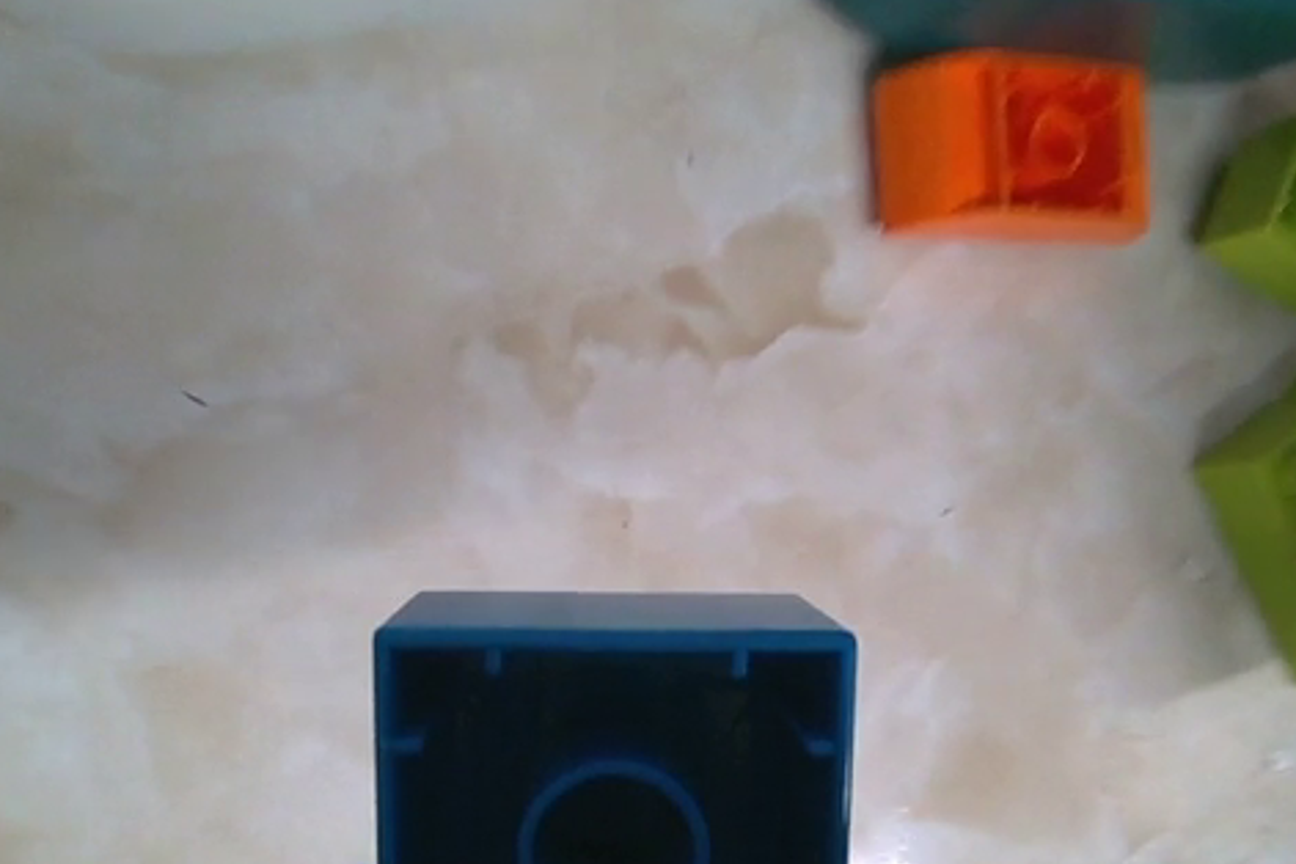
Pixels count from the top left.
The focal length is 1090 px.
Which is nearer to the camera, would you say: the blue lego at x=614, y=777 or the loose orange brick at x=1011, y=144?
The blue lego is closer to the camera.

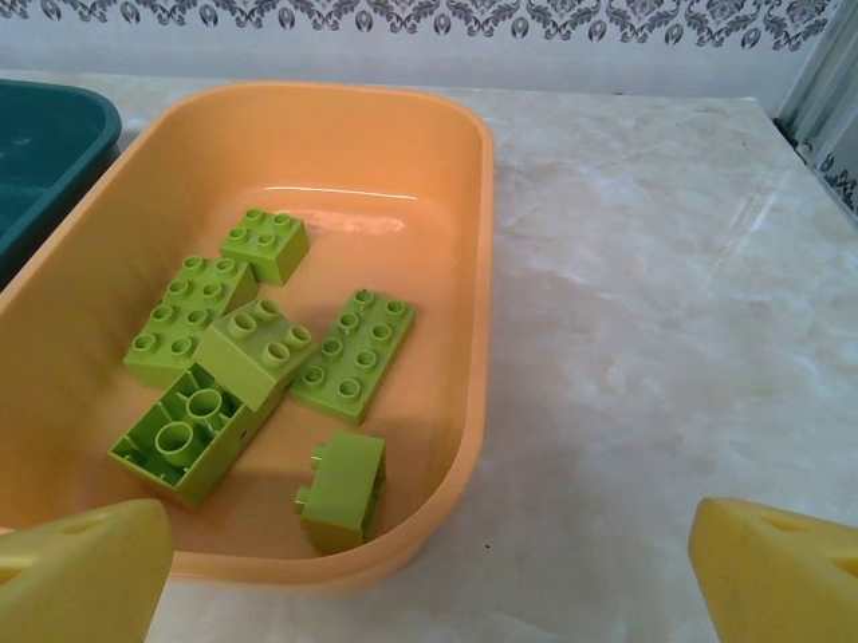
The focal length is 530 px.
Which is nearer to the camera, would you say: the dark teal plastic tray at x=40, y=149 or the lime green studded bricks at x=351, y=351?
The lime green studded bricks is closer to the camera.

